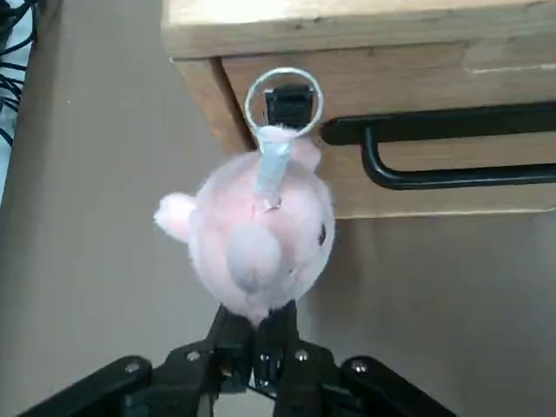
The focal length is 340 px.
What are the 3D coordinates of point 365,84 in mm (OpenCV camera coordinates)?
(35, -53, 139)

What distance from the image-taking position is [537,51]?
0.120 meters

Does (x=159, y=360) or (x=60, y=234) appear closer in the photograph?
(x=159, y=360)

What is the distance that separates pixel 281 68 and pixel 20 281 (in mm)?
487

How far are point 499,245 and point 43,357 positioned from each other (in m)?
0.576

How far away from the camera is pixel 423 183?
16.2 centimetres

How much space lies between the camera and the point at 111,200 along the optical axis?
17.86 inches

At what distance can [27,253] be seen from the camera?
0.447 meters

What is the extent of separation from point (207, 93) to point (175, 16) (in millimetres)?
36

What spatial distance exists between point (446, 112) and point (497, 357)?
34.1 centimetres

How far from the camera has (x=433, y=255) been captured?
15.86 inches

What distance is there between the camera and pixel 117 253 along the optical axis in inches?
17.19

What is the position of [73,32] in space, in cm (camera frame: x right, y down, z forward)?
(-32.5, -28.1, 52.1)

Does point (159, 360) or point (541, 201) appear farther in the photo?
point (159, 360)

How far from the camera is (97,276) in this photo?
0.432 meters

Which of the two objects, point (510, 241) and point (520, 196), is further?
point (510, 241)

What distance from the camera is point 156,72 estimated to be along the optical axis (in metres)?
0.492
